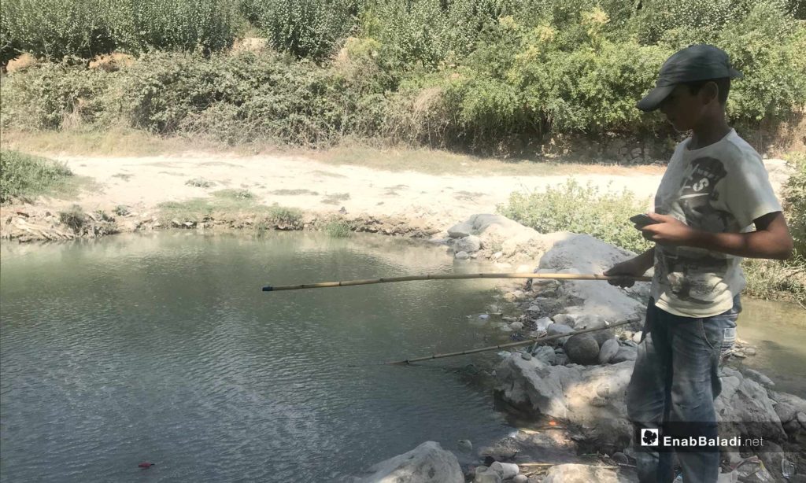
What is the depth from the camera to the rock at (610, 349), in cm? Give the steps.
Edges: (617, 340), (598, 362)
True span across the line of sight ≈ 22.1 cm
Span in pixels = sqrt((617 - 598)^2 + (362 - 340)^2) = 29 px
Focal length ≈ 620 px
Distance from the camera = focal length * true span / span in pixels = 620 * 22.1 / 29 = 472.5 cm
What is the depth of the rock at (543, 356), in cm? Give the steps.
Edges: (535, 349), (556, 358)
True span across the line of sight ≈ 18.5 cm
Span in pixels = sqrt((556 - 535)^2 + (358 - 349)^2) = 23 px
Distance from the camera = focal length * true span / span in pixels = 620 * 18.5 / 23 = 498.7 cm
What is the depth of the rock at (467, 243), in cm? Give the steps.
Edges: (453, 244), (481, 244)
True span across the line of sight ≈ 40.4 cm
Span in pixels = 481 - 453 = 28 px
Distance from the camera = focal length * true span / span in pixels = 620 * 40.4 / 28 = 894.6 cm
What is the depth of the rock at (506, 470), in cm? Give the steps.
Edges: (489, 468), (519, 472)
True span across the line of sight ≈ 16.8 cm
Span in pixels = sqrt((519 - 489)^2 + (472 - 468)^2) = 30 px
Distance from the camera = focal length * true span / span in pixels = 620 * 16.8 / 30 = 347.2 cm
